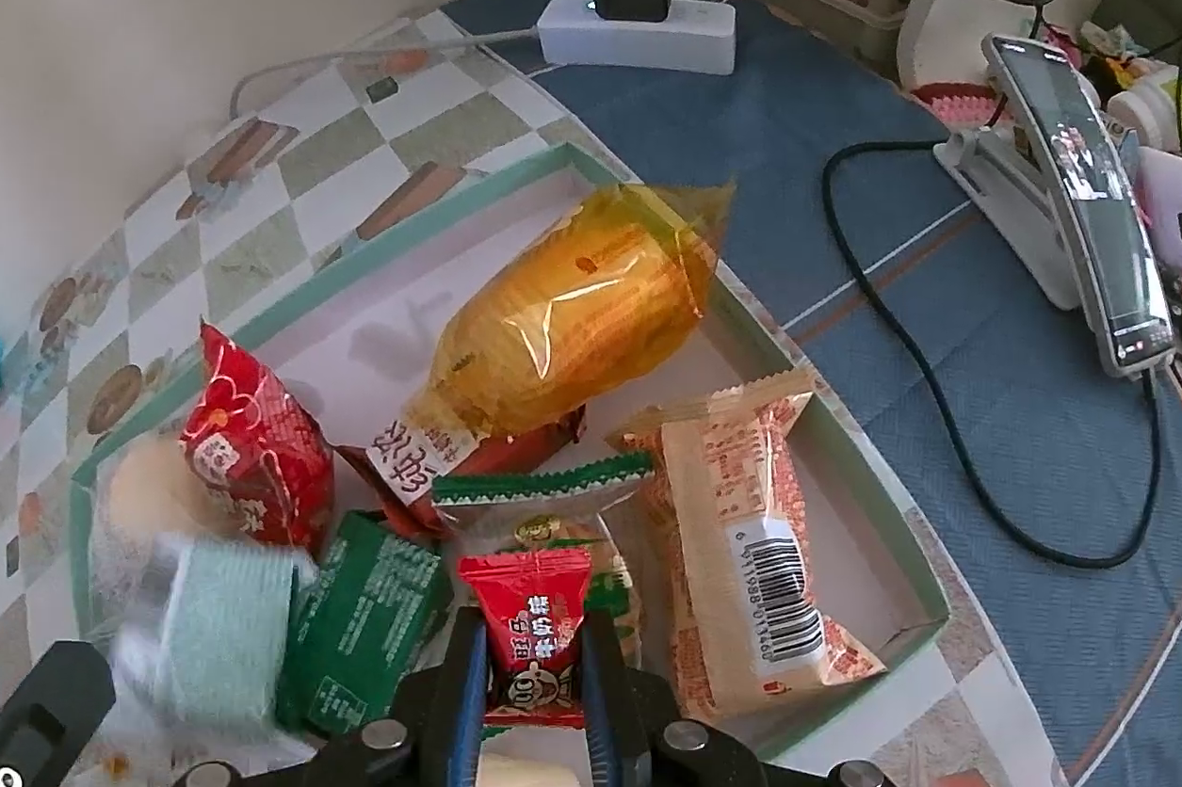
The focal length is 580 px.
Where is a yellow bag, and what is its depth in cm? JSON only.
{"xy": [574, 328], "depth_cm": 14.0}
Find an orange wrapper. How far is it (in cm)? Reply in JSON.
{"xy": [752, 554], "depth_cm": 13.5}
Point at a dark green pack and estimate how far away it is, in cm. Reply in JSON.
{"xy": [366, 629], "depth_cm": 16.7}
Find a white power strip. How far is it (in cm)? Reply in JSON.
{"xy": [639, 31], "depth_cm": 24.9}
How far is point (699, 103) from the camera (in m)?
0.252
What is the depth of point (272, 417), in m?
0.182
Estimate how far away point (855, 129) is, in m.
0.227
